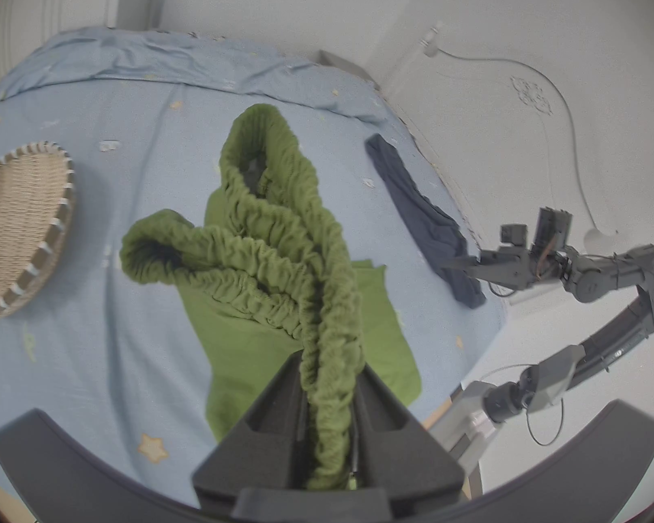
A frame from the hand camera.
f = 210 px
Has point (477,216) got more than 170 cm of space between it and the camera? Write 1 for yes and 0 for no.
0
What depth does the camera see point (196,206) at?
29.5 cm
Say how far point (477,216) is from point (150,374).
107.8 cm
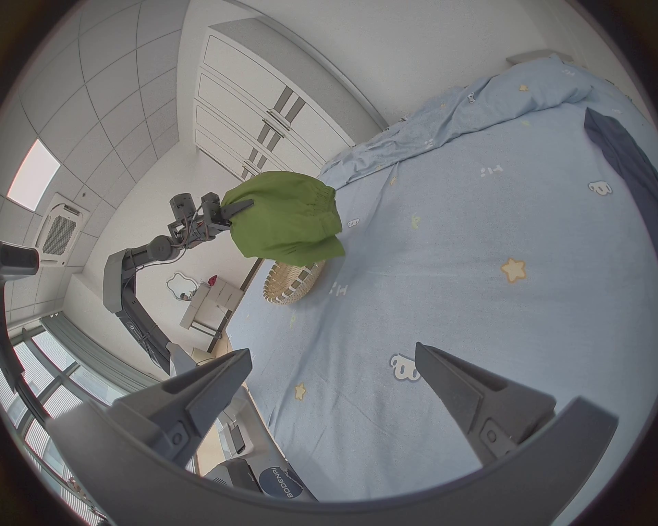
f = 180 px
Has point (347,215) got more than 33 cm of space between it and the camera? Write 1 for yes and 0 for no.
1
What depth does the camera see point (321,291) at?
47.0 cm
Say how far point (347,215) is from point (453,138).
44.0 cm
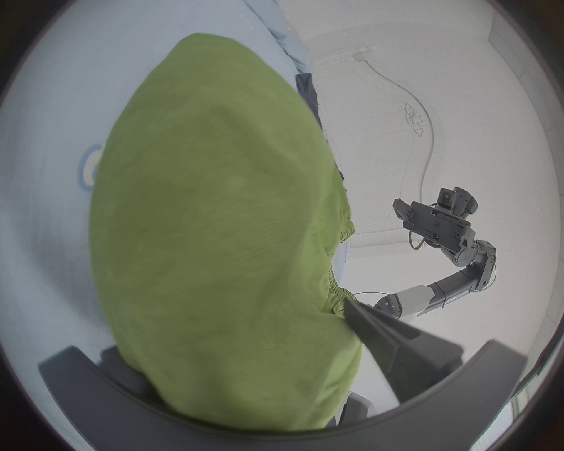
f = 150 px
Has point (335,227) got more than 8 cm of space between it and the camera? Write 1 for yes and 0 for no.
1
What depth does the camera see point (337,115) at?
78.4 cm
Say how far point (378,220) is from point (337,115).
68.0 cm
